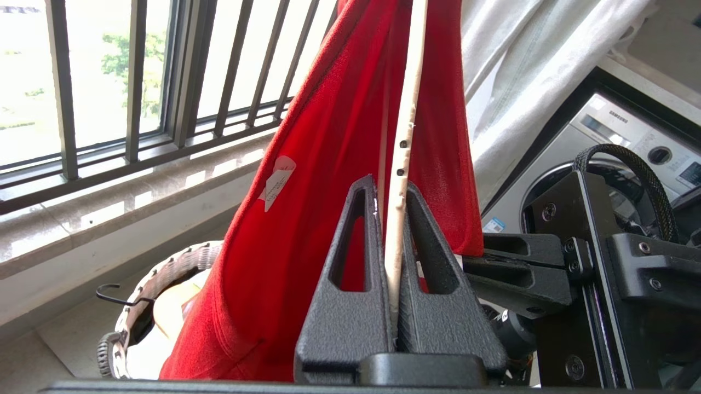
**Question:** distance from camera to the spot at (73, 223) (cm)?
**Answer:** About 77.7 cm.

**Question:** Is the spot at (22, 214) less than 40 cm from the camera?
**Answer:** No.

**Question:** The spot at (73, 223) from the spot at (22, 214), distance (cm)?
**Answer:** About 8.8 cm.

